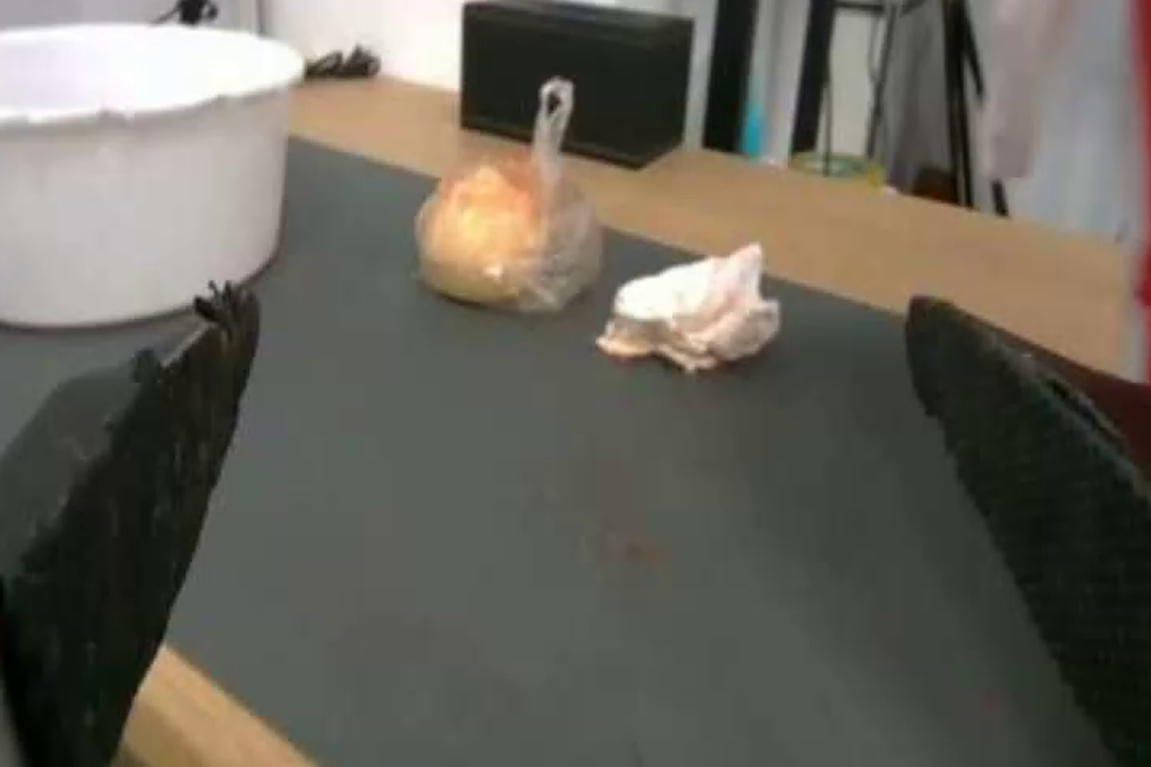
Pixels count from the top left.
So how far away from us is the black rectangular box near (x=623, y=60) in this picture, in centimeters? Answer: 70.2 cm
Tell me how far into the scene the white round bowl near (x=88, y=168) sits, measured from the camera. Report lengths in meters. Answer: 0.376 m
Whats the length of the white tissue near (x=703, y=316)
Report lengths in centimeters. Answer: 9.5 cm
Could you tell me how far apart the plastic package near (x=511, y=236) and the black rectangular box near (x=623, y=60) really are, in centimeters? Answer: 30.1 cm
